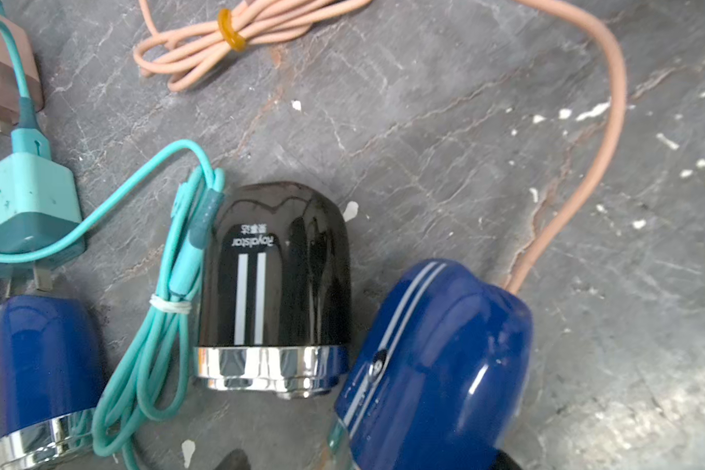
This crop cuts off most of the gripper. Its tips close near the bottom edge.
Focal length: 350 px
- lateral correction for the black shaver: Left.
- fingers to the black shaver forward along the gripper's axis: 3.5 cm.
- the black shaver vertical offset from gripper line, tool frame: Up by 3.0 cm.
